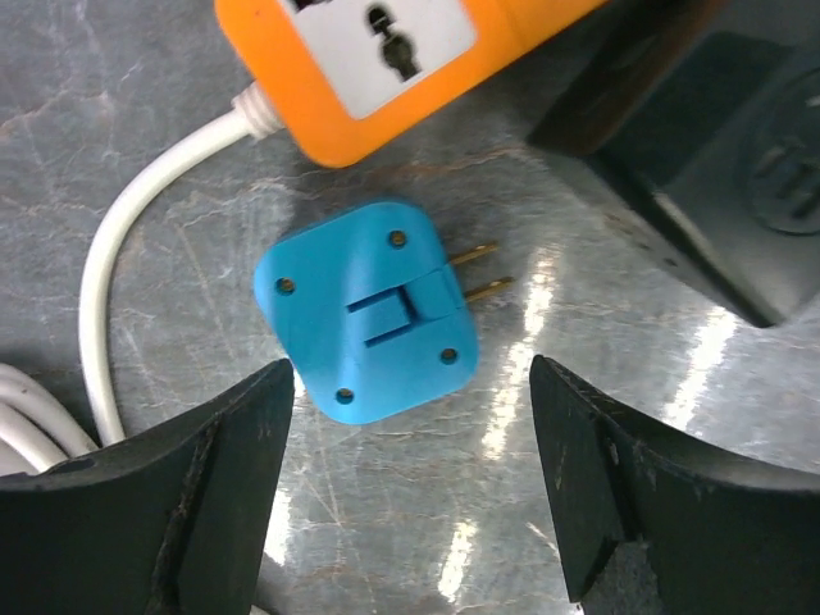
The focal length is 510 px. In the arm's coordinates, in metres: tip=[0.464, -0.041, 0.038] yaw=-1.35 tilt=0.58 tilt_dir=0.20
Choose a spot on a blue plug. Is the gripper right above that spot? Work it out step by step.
Blue plug: pixel (360, 297)
Going straight down, the gripper lands at: (411, 362)
Error right in the image ≈ -0.015 m
Error up in the image ≈ 0.022 m
Image right, in the arm's axes = (cos(yaw), sin(yaw)) = (cos(-1.35), sin(-1.35)) = (0.219, -0.976)
Image up, in the arm's axes = (-sin(yaw), cos(yaw)) = (0.976, 0.219)
Move = error right × image right + error up × image up = -0.015 × (0.219, -0.976) + 0.022 × (0.976, 0.219) = (0.018, 0.019) m
Goal = tip + move = (0.464, -0.041) + (0.018, 0.019) = (0.482, -0.022) m
Distance to move = √(0.018² + 0.019²) = 0.026 m
Lined up (within 0.02 m)? 0.026 ≥ 0.02, so no
